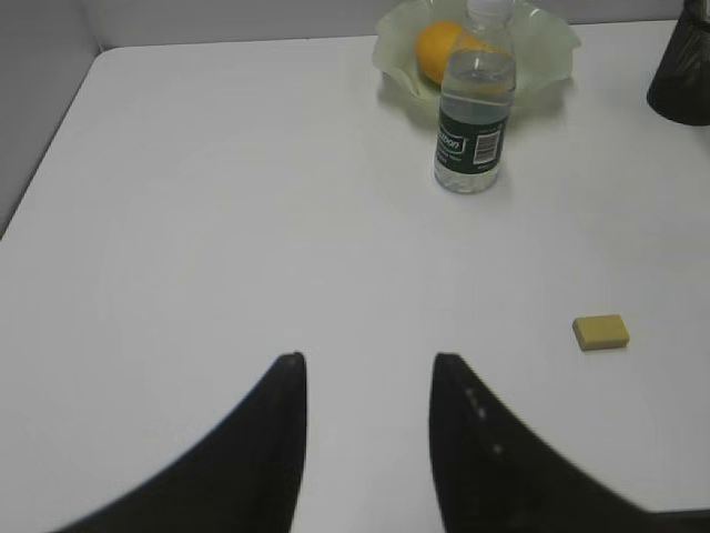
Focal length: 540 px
Gripper direction (vertical, image) to get closer to the bottle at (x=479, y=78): up.
Given the location of the yellow eraser at (x=597, y=332), the move that brings the bottle at (x=479, y=78) there in camera terms is 0.075 m to the right, 0.189 m down and 0.034 m back.
